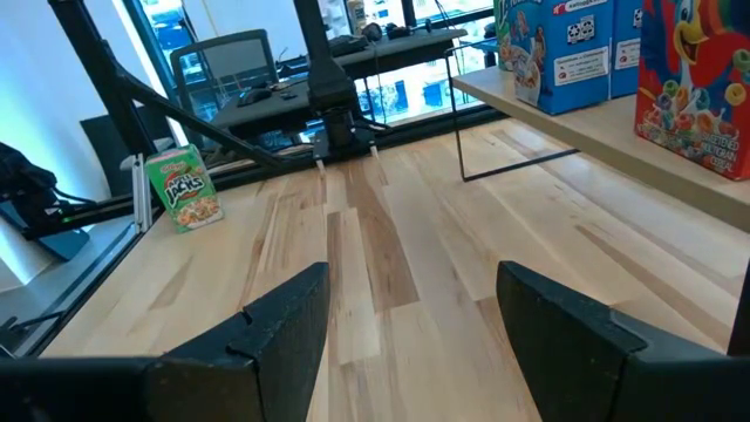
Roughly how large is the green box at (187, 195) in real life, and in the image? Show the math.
Real span ≈ 12.5 cm
Edge pixels: (167, 151), (201, 225)
Apparent span = √((201 - 167)² + (225 - 151)²) = 81 px
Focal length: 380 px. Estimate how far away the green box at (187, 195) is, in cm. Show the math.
Distance from the camera = focal length · real span / apparent span = 380 · 12.5 / 81 = 58.6 cm
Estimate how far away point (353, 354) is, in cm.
31.3
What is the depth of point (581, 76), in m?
0.260
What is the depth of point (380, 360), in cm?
30.2
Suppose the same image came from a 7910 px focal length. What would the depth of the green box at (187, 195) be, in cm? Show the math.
Distance from the camera = focal length · real span / apparent span = 7910 · 12.5 / 81 = 1220.7 cm
